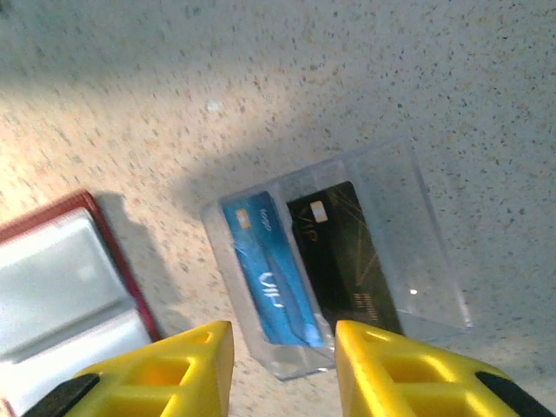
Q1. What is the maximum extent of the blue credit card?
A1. about 87 mm

